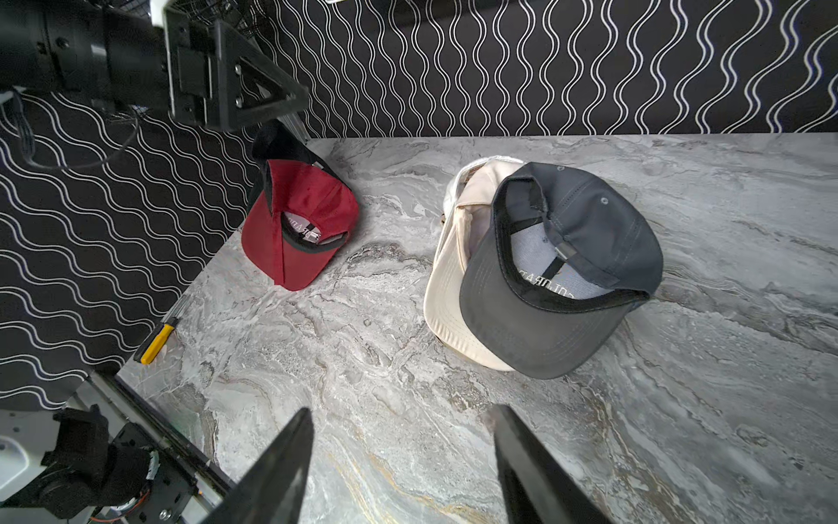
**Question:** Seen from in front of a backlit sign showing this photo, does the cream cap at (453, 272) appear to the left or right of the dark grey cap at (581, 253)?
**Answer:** Left.

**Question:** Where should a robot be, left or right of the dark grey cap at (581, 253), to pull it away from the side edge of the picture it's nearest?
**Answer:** Left.

